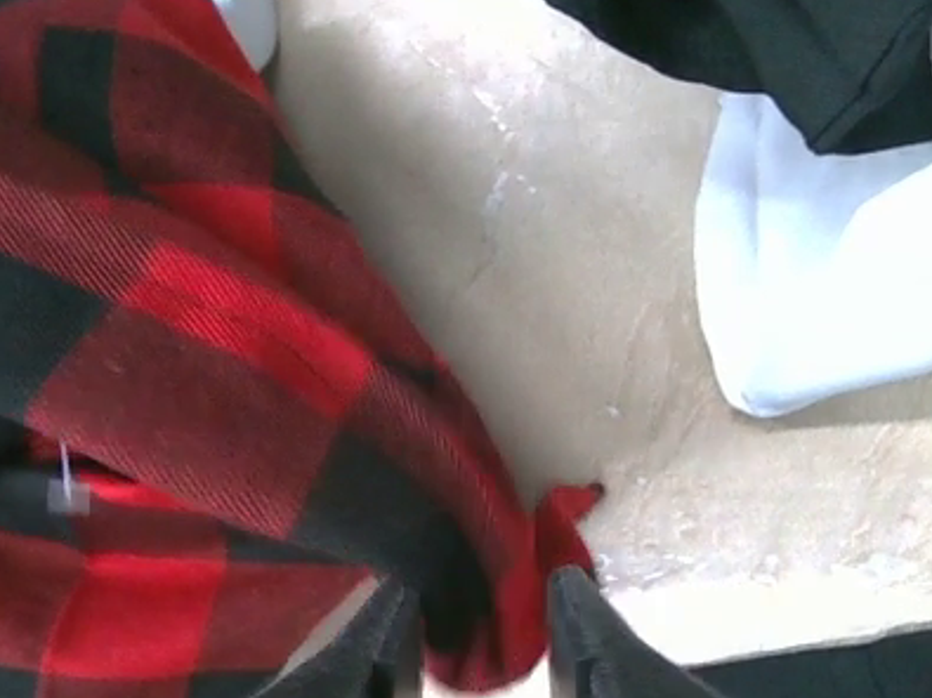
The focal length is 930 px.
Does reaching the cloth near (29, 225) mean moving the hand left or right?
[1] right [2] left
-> [2] left
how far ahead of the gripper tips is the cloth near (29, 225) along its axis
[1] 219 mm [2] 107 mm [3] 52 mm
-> [3] 52 mm
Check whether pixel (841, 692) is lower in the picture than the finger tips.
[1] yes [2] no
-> [1] yes
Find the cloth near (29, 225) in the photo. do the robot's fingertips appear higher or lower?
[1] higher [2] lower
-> [2] lower
